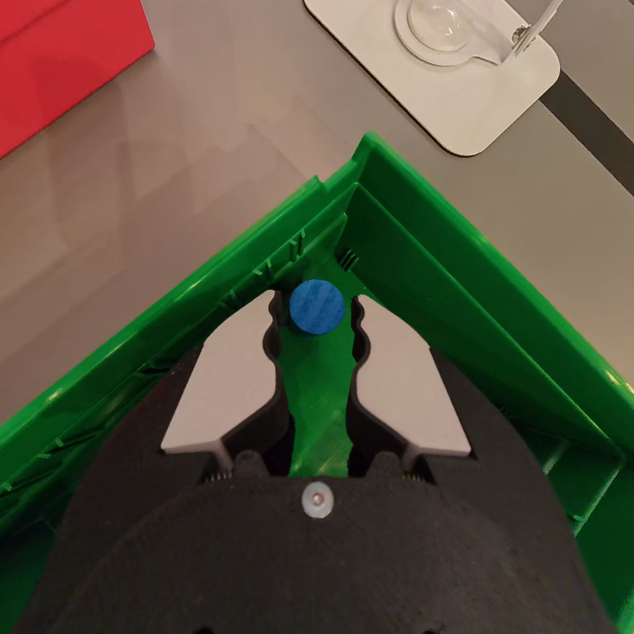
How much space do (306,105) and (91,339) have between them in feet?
0.828

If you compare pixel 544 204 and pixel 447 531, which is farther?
pixel 544 204

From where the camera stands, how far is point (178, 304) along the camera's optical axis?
0.342ft

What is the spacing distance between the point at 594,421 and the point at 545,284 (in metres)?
0.141

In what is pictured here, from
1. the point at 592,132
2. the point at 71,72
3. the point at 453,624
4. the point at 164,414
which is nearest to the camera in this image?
the point at 453,624

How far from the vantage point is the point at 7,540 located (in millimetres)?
149

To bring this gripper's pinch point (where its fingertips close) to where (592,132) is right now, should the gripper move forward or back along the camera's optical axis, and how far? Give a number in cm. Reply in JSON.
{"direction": "forward", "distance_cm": 11.8}

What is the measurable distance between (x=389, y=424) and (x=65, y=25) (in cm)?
29.3

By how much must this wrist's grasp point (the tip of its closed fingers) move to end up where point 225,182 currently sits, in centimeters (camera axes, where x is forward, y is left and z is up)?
(7.0, 7.4, 9.8)

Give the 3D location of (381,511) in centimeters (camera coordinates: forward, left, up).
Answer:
(4.8, -1.2, -3.5)

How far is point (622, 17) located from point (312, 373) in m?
0.501

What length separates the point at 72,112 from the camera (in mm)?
206

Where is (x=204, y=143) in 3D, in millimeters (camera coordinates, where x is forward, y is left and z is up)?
(215, 91, 140)

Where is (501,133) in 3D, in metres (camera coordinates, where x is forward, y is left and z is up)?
(0.249, -0.173, 0.172)

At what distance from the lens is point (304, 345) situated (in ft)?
0.659

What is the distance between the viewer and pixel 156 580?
4.0 cm

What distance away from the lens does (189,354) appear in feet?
0.284

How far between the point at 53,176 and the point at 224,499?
0.887 ft

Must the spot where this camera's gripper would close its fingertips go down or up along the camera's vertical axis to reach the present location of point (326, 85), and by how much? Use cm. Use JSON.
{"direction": "up", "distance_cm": 19.5}

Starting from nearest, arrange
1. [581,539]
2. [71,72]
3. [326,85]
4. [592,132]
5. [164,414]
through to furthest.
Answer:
1. [164,414]
2. [581,539]
3. [71,72]
4. [326,85]
5. [592,132]

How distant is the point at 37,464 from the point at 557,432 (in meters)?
0.270

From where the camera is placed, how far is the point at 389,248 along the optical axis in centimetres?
16.0

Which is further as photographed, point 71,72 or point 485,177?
point 485,177

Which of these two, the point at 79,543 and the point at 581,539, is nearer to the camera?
the point at 79,543

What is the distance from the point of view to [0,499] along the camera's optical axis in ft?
0.364

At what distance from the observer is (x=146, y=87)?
215mm

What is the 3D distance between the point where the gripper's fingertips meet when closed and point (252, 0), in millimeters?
294
